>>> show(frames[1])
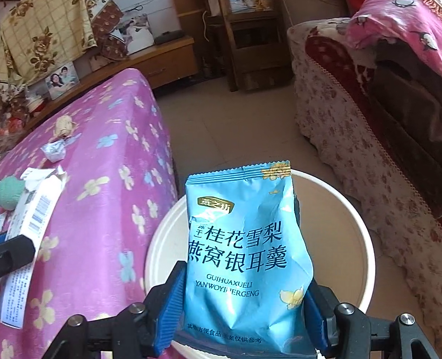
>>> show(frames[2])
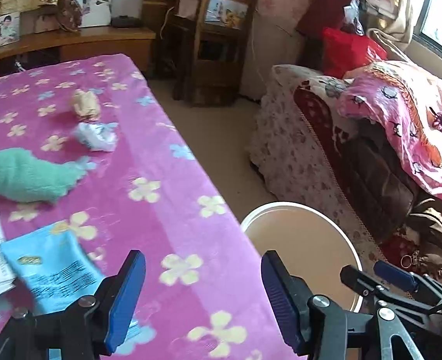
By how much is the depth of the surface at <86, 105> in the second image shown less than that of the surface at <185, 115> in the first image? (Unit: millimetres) 930 millimetres
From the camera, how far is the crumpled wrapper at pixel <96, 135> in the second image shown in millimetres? 279 millimetres
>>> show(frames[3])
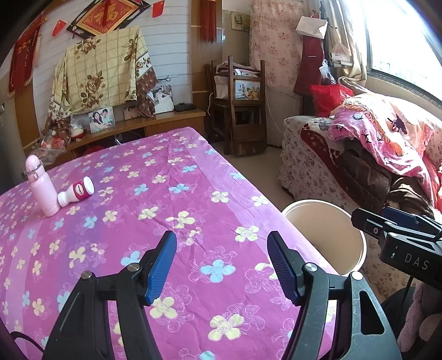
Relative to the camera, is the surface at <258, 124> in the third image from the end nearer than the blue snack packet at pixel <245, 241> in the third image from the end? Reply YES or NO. NO
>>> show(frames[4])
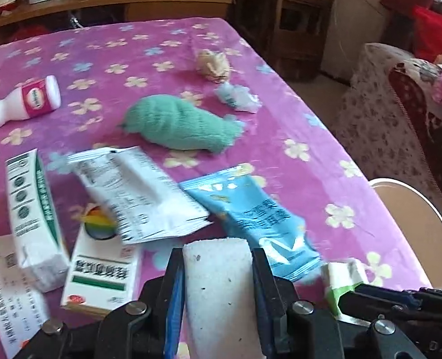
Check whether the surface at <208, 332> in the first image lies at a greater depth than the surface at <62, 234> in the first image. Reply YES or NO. NO
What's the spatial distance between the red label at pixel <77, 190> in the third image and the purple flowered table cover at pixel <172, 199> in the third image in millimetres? 257 millimetres
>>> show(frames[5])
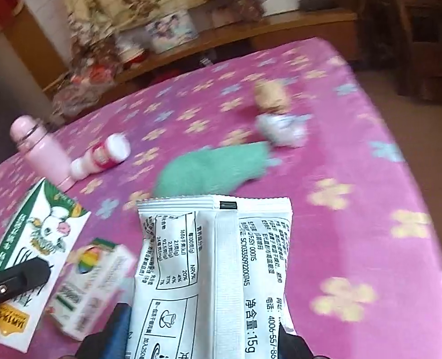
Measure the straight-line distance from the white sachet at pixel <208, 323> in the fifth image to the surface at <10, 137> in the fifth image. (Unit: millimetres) 2235 millimetres
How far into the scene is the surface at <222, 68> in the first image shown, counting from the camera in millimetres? 1560 millimetres
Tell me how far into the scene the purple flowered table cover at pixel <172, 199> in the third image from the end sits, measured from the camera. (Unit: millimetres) 341 millimetres
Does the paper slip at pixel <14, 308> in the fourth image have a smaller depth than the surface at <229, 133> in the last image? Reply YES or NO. YES
